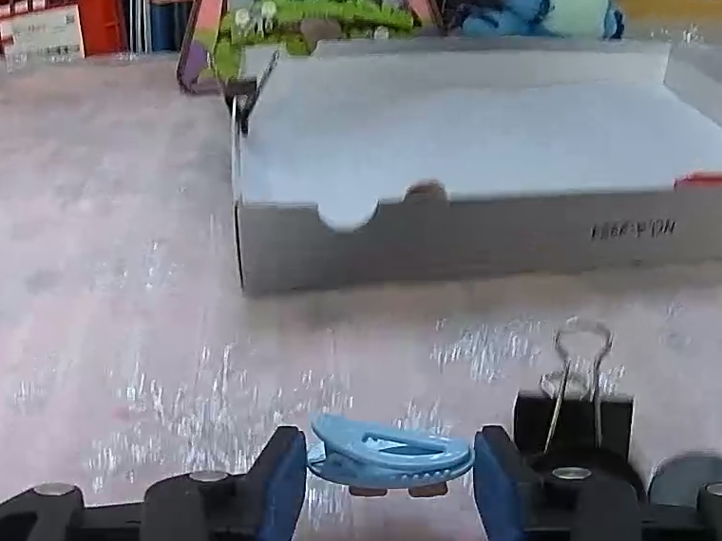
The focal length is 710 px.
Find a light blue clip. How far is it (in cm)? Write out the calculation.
Location: (364, 457)
Opposite edges: (381, 493), (395, 427)
Span in the image = sqrt((395 - 381)**2 + (493 - 427)**2) = 67 px
True span ~ 1.5 cm
Depth = focal length * true span / span in the image = 710 * 1.5 / 67 = 15.9 cm
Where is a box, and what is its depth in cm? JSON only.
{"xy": [417, 157], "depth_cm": 35.0}
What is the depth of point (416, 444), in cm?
15.0
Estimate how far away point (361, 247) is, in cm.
24.5
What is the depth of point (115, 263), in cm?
26.5
